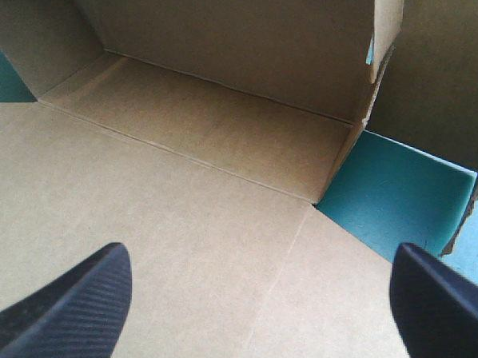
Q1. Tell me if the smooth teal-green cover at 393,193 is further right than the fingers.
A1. Yes.

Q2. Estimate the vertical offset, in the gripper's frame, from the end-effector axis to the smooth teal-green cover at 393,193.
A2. Move the gripper 53 mm down.

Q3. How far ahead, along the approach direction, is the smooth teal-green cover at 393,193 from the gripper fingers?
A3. It's 172 mm.

